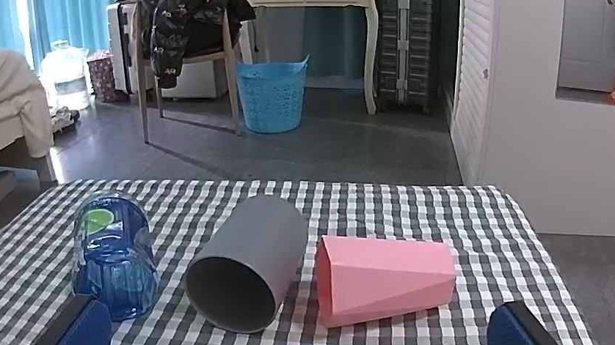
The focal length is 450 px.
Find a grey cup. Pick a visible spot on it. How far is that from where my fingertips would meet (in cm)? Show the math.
Where the fingertips would meet: pixel (305, 294), depth ~ 12.9 cm
Grey cup: pixel (255, 251), depth ~ 30.5 cm
Forward = object depth - fingertip depth = 30.5 - 12.9 = 17.6 cm
Right of the fingertips ~ -3.3 cm
Down from the fingertips ~ 1.9 cm
Straight-line distance = sqrt(forward**2 + right**2 + down**2) = sqrt(17.6**2 + (-3.3)**2 + 1.9**2) = 18.0 cm
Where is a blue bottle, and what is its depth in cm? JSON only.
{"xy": [116, 271], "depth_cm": 31.0}
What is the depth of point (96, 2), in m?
3.080
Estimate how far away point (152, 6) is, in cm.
173.2
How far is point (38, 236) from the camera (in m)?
0.431
